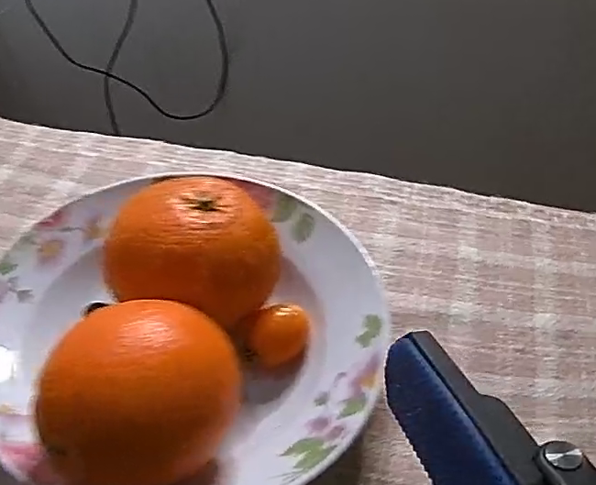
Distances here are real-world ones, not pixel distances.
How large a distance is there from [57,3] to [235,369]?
56.5 cm

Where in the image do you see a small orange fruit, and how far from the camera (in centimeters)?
(280, 333), 23.1 centimeters

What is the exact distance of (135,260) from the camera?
8.45 inches

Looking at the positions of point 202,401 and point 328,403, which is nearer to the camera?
point 202,401

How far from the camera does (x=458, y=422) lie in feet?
0.300

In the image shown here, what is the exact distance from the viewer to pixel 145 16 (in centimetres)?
57.5

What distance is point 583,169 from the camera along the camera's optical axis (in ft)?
2.047

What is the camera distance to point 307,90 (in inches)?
24.64

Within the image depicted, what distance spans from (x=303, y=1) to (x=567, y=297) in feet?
1.345

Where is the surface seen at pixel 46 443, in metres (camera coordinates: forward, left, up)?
(0.158, 0.075, -0.066)

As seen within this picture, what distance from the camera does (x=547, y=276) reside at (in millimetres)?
289

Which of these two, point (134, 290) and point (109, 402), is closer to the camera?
point (109, 402)

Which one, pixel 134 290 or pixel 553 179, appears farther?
pixel 553 179

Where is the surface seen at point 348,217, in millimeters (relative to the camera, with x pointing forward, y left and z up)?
(317, -29, 13)

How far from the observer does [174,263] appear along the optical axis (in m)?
0.211

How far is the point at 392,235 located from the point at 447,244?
0.103 feet

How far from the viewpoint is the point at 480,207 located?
32.6cm

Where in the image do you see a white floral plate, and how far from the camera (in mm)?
(324, 420), 204 mm

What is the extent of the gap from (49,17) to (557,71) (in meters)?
0.593
